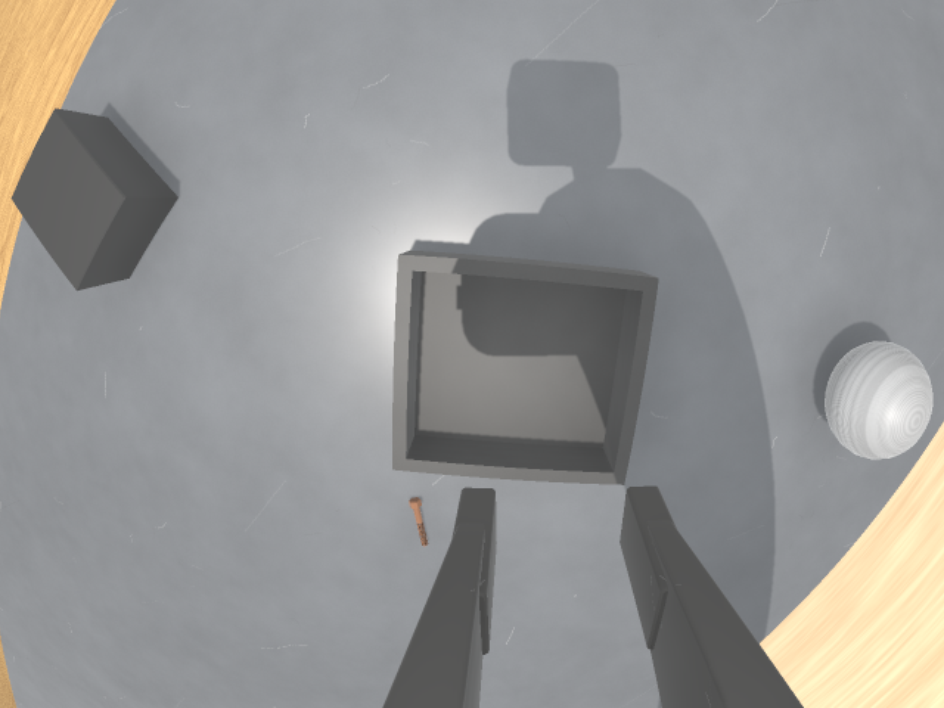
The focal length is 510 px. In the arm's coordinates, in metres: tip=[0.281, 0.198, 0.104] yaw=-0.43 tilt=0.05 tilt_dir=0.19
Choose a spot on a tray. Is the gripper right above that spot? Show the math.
Tray: at (518, 368)
Going straight down, the gripper lands at: (527, 360)
Gap right in the image ≈ -0.004 m
Gap up in the image ≈ -0.004 m
Image right, in the arm's axes = (cos(yaw), sin(yaw)) = (cos(-0.43), sin(-0.43)) = (0.909, -0.417)
Image up, in the arm's axes = (-sin(yaw), cos(yaw)) = (0.417, 0.909)
Move = gap right × image right + gap up × image up = -0.004 × (0.909, -0.417) + (-0.004) × (0.417, 0.909) = (-0.005, -0.002) m
Goal = tip + move = (0.281, 0.198) + (-0.005, -0.002) = (0.276, 0.196) m
Length of the move = √((-0.005)² + (-0.002)²) = 0.005 m
Lined up (within 0.02 m)? 0.005 < 0.02, so yes
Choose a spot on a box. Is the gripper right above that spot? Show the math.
Box: at (90, 198)
Going straight down, the gripper lands at: (527, 360)
Gap right in the image ≈ -0.214 m
Gap up in the image ≈ 0.097 m
Image right, in the arm's axes = (cos(yaw), sin(yaw)) = (cos(-0.43), sin(-0.43)) = (0.909, -0.417)
Image up, in the arm's axes = (-sin(yaw), cos(yaw)) = (0.417, 0.909)
Move = gap right × image right + gap up × image up = -0.214 × (0.909, -0.417) + 0.097 × (0.417, 0.909) = (-0.154, 0.177) m
Goal = tip + move = (0.281, 0.198) + (-0.154, 0.177) = (0.127, 0.375) m
Length of the move = √((-0.154)² + 0.177²) = 0.235 m
Lined up (within 0.02 m)? 0.235 ≥ 0.02, so no
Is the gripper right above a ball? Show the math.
Ball: at (878, 400)
Going straight down, the gripper lands at: (527, 360)
Gap right in the image ≈ 0.176 m
Gap up in the image ≈ -0.010 m
Image right, in the arm's axes = (cos(yaw), sin(yaw)) = (cos(-0.43), sin(-0.43)) = (0.909, -0.417)
Image up, in the arm's axes = (-sin(yaw), cos(yaw)) = (0.417, 0.909)
Move = gap right × image right + gap up × image up = 0.176 × (0.909, -0.417) + (-0.010) × (0.417, 0.909) = (0.156, -0.082) m
Goal = tip + move = (0.281, 0.198) + (0.156, -0.082) = (0.437, 0.116) m
Length of the move = √(0.156² + (-0.082)²) = 0.176 m
Lined up (within 0.02 m)? 0.176 ≥ 0.02, so no
